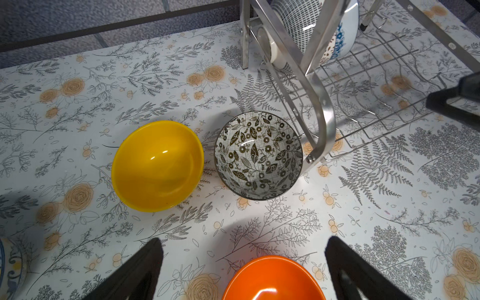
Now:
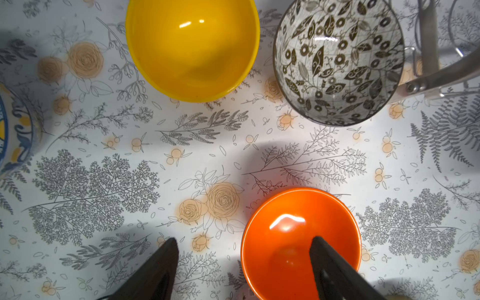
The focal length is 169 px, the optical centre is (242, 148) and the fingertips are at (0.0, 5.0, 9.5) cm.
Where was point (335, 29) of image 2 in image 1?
[258, 132]
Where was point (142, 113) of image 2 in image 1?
[123, 228]
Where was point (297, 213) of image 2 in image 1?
[266, 284]
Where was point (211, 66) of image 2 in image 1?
[177, 176]
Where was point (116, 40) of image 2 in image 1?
[105, 176]
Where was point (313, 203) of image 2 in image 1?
[277, 270]
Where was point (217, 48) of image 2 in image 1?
[179, 164]
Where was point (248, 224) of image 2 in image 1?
out of view
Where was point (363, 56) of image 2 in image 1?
[281, 144]
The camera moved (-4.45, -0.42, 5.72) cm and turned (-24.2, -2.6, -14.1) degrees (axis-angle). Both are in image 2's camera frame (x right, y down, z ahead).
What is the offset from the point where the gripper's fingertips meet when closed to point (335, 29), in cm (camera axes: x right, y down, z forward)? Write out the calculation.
In image 1: (258, 132)
Lens distortion: small
Without the rotation = (258, 132) rotated by (24.2, 2.6, 14.1) degrees = (282, 59)
Shift in x = 282 - 335 = -53 px
Pixels from centre = 282 - 242 = 40 px
Depth = (focal length × move right - pixels from centre × move ahead) / shift = (169 × (-4.45) - 40 × 5.72) / (-53) = (-752.05 - 228.8) / (-53) = -980.85 / (-53) = 18.5 cm
Right of the camera ≈ 10.2 cm
Down from the camera ≈ -12.3 cm
Offset = (right, down, depth) - fingertips = (10.2, -12.3, 18.5) - (0.0, 5.0, 9.5) = (10.2, -17.3, 9.0) cm
Between the fingers? no
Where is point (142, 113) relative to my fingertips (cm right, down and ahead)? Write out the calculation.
In image 1: (123, 228)
Lens distortion: small, but non-square pixels can throw off triangulation
Depth ≈ 20.0 cm
Right of the camera ≈ -11.9 cm
Down from the camera ≈ -3.9 cm
Offset = (right, down, depth) - fingertips = (-11.9, -3.9, 20.0) - (0.0, 5.0, 9.5) = (-11.9, -8.9, 10.5) cm
Between the fingers? no
